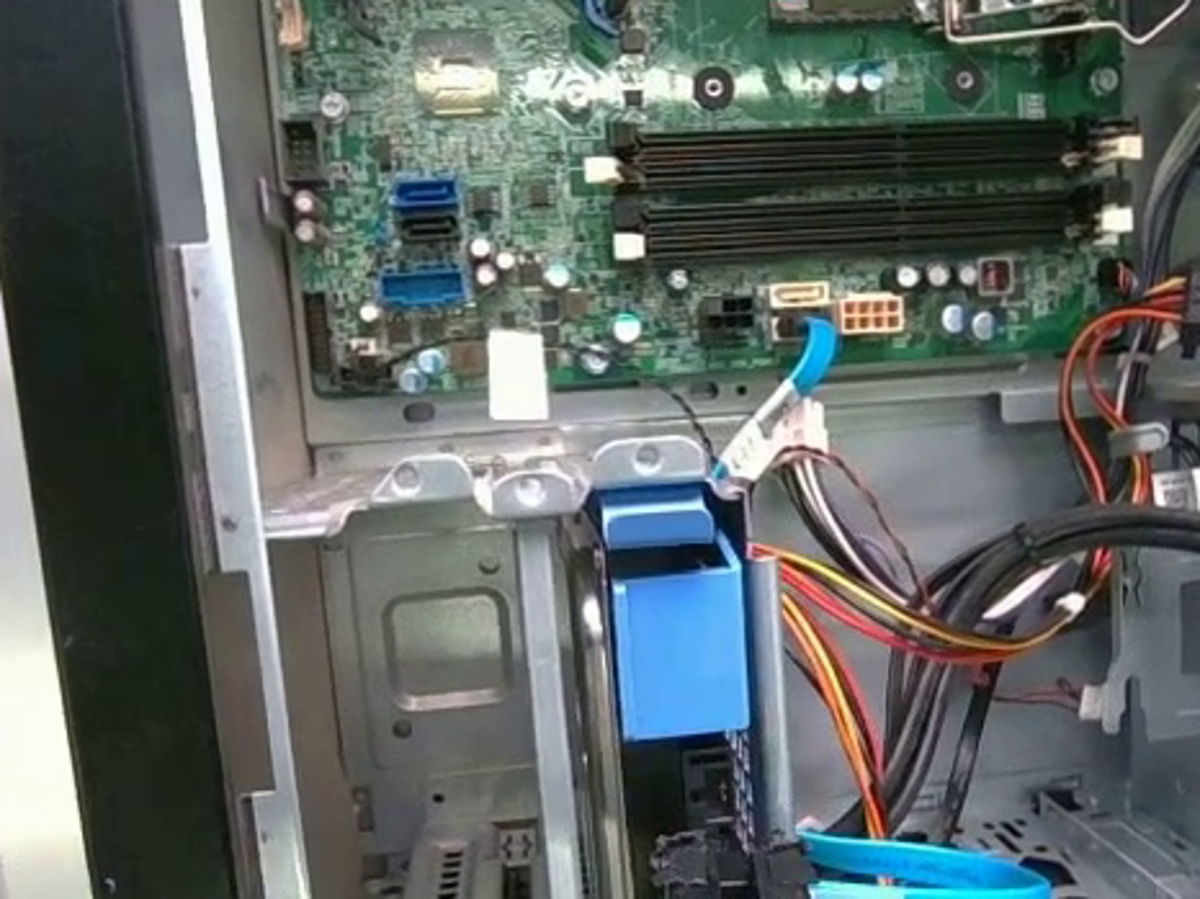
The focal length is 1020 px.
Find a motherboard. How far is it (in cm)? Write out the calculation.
Pixel: (650, 127)
Opposite edges: (281, 139), (1131, 139)
Span in pixels = 1131 - 281 = 850 px
Actual span ~ 24.2 cm
Distance = focal length * actual span / span in pixels = 1020 * 24.2 / 850 = 29.0 cm
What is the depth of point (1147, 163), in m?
0.322
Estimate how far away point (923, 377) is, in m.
0.324
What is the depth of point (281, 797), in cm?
14.9
